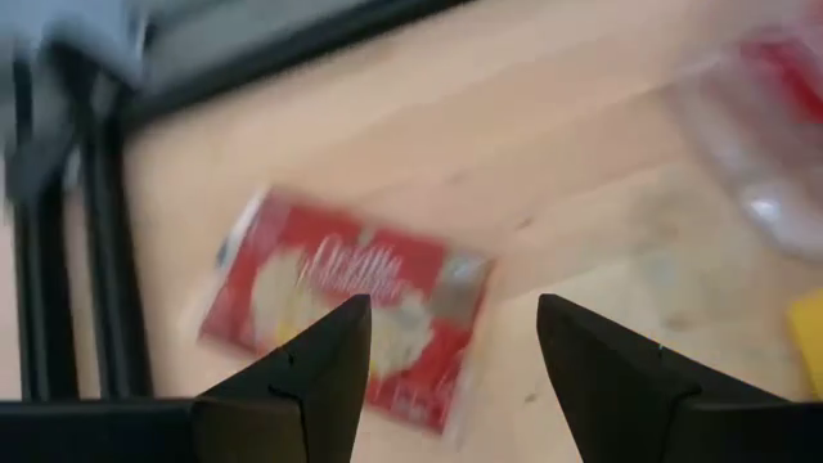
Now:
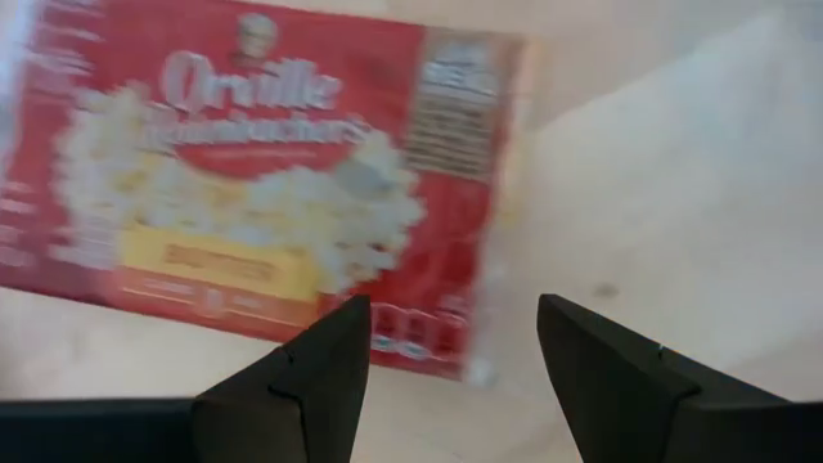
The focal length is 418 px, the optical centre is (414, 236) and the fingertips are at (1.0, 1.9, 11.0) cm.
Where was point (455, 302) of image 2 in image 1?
[445, 389]
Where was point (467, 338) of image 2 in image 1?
[448, 411]
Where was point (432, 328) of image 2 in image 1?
[432, 400]
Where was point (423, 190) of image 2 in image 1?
[436, 326]
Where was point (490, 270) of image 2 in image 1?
[469, 375]
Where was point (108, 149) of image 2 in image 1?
[282, 278]
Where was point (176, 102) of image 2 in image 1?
[321, 261]
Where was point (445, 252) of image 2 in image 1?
[443, 361]
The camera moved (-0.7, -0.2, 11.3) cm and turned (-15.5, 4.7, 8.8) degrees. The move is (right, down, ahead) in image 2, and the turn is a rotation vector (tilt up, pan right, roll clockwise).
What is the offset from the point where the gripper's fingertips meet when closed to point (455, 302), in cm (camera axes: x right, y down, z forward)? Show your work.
Match in image 1: (445, 389)
Lens distortion: small
Corrected for the turn = (445, 389) rotated by (15.5, -4.7, -8.8) degrees = (423, 266)
Shift in y = 266 - 302 = -36 px
Pixels from centre = 266 - 236 = 30 px
Depth = (focal length * move down - pixels from centre * move ahead) / shift = (418 * (-0.2) - 30 * 11.3) / (-36) = (-83.6 - 339) / (-36) = -422.6 / (-36) = 11.7 cm
Right of the camera = (x - centre x) * depth / focal length = (455 - 414) * 11.7 / 418 = 1.1 cm
Down from the camera = (y - centre y) * depth / focal length = (302 - 236) * 11.7 / 418 = 1.8 cm
From the fingertips = (right, down, depth) - fingertips = (1.1, 1.8, 11.7) - (1.0, 1.9, 11.0) = (0.1, -0.1, 0.7) cm
Between the fingers? maybe
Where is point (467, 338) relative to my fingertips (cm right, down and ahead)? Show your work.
Match in image 1: (448, 411)
Lens distortion: small
Corrected for the turn = (448, 411) rotated by (15.5, -4.7, -8.8) degrees = (429, 285)
Shift in y = 285 - 338 = -53 px
Pixels from centre = 285 - 236 = 49 px
Depth = (focal length * move down - pixels from centre * move ahead) / shift = (418 * (-0.2) - 49 * 11.3) / (-53) = (-83.6 - 553.7) / (-53) = -637.3 / (-53) = 12.0 cm
Right of the camera = (x - centre x) * depth / focal length = (467 - 414) * 12.0 / 418 = 1.5 cm
Down from the camera = (y - centre y) * depth / focal length = (338 - 236) * 12.0 / 418 = 2.9 cm
From the fingertips = (right, down, depth) - fingertips = (1.5, 2.9, 12.0) - (1.0, 1.9, 11.0) = (0.5, 1.0, 1.0) cm
Between the fingers? maybe
